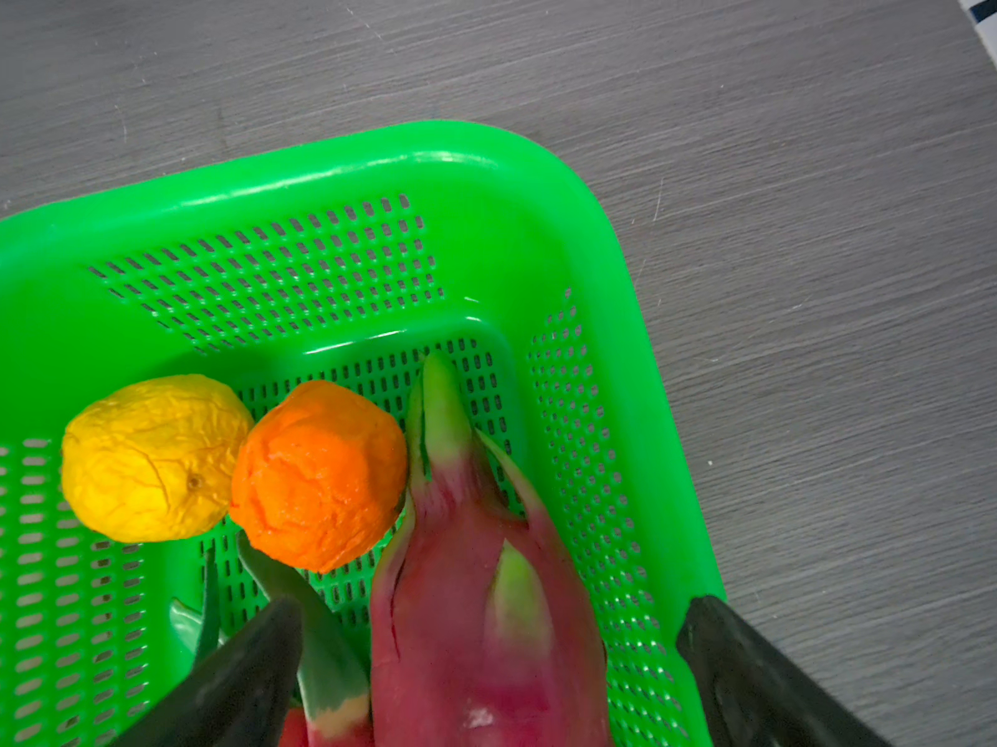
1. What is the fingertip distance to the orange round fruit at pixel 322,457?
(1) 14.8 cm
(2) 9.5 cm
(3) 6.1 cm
2
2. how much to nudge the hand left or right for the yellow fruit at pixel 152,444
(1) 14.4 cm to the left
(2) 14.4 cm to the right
1
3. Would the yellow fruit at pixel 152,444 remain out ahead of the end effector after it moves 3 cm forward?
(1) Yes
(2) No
1
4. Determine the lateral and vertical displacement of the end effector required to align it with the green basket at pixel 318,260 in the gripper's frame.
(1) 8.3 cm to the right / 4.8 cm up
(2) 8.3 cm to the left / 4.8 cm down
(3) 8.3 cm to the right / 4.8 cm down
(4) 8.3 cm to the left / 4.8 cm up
4
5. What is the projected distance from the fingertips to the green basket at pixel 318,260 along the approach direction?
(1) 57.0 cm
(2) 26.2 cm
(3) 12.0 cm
3
